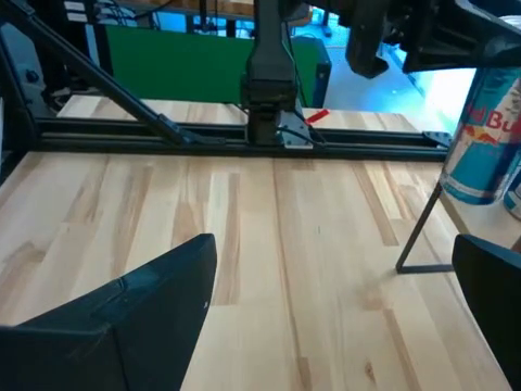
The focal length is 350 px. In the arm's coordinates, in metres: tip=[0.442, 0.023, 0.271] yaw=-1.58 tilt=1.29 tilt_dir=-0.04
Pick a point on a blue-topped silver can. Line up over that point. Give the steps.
Blue-topped silver can: at (511, 91)
Where the gripper would land: below the picture
Offset right in the picture ≈ 0.122 m
Offset up in the picture ≈ 0.149 m
Picture right, in the arm's axes = (cos(yaw), sin(yaw)) = (cos(-1.58), sin(-1.58)) = (-0.009, -1.000)
Picture up, in the arm's axes = (-sin(yaw), cos(yaw)) = (1.000, -0.009)
Move = offset right · picture right + offset up · picture up = 0.122 · (-0.009, -1.000) + 0.149 · (1.000, -0.009) = (0.148, -0.123) m
New position = tip + move = (0.442, 0.023) + (0.148, -0.123) = (0.590, -0.100) m
Distance to move = √(0.148² + (-0.123)²) = 0.192 m
Lined up already (within 0.02 m)? 0.192 ≥ 0.02, so no
